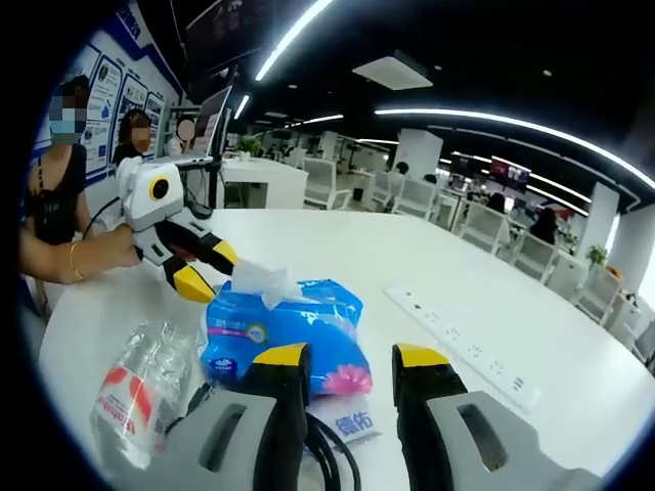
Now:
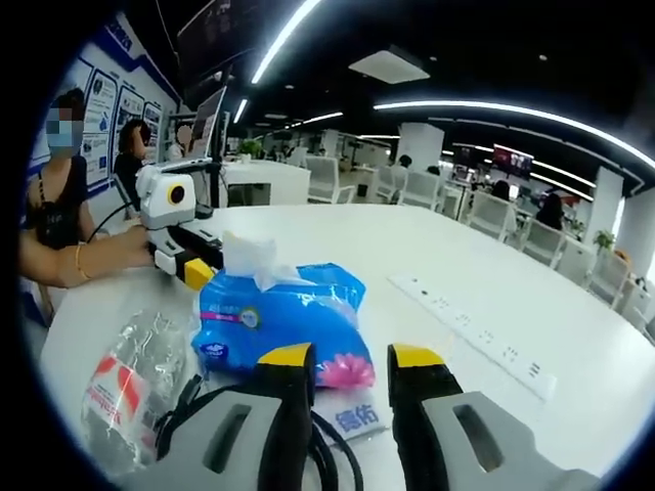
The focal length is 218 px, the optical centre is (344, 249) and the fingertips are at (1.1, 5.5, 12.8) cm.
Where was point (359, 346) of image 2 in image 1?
[359, 358]
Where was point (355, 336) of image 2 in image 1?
[356, 349]
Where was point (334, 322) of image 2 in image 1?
[336, 338]
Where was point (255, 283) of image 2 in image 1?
[262, 302]
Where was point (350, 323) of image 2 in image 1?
[351, 339]
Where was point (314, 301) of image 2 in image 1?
[319, 319]
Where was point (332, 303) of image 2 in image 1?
[335, 321]
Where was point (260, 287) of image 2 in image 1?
[268, 306]
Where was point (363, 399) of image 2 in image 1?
[360, 406]
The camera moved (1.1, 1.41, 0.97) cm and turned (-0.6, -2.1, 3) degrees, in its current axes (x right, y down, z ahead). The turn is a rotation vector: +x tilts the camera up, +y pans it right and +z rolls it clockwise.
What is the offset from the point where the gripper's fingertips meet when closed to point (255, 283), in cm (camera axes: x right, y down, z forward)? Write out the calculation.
In image 1: (262, 302)
Lens distortion: small
Corrected for the turn = (262, 302) rotated by (0.6, 2.1, -3) degrees = (274, 303)
Shift in y = 303 - 283 = 20 px
Pixels from centre = 303 - 249 = 54 px
Depth = (focal length × move down - pixels from centre × move ahead) / shift = (218 × 1.41 - 54 × 0.97) / 20 = (307.38 - 52.38) / 20 = 255 / 20 = 12.8 cm
Right of the camera ≈ -5.6 cm
Down from the camera ≈ 2.2 cm
Offset = (right, down, depth) - fingertips = (-5.6, 2.2, 12.8) - (1.1, 5.5, 12.8) = (-6.7, -3.3, 0.0) cm
Would closing now pinch that exact spot? no
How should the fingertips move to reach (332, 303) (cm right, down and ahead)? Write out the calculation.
In image 1: (335, 321)
Lens distortion: small
Corrected for the turn = (335, 321) rotated by (0.6, 2.1, -3) degrees = (347, 319)
Shift in y = 319 - 303 = 16 px
Pixels from centre = 319 - 249 = 70 px
Depth = (focal length × move down - pixels from centre × move ahead) / shift = (218 × 1.41 - 70 × 0.97) / 16 = (307.38 - 67.9) / 16 = 239.48 / 16 = 15.0 cm
Right of the camera = (x - centre x) × depth / focal length = (332 - 344) × 15.0 / 218 = -0.8 cm
Down from the camera = (y - centre y) × depth / focal length = (303 - 249) × 15.0 / 218 = 3.7 cm
Offset = (right, down, depth) - fingertips = (-0.8, 3.7, 15.0) - (1.1, 5.5, 12.8) = (-1.9, -1.8, 2.2) cm
Would closing now pinch that exact spot? no
